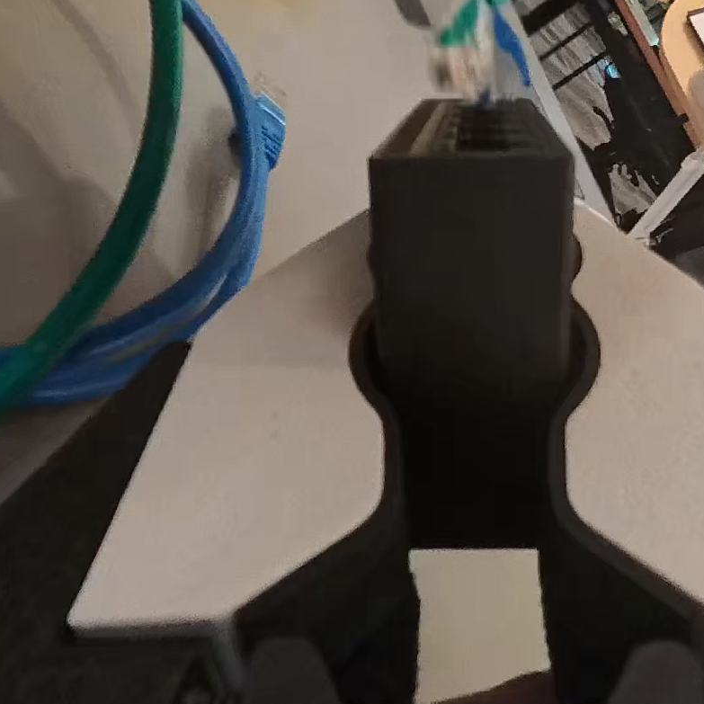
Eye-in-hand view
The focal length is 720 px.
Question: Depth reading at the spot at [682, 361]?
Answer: 8.5 cm.

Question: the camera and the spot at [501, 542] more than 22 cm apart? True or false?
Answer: False.

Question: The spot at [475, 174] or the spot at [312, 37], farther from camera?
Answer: The spot at [312, 37].

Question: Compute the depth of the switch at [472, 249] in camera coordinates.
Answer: 8.1 cm.

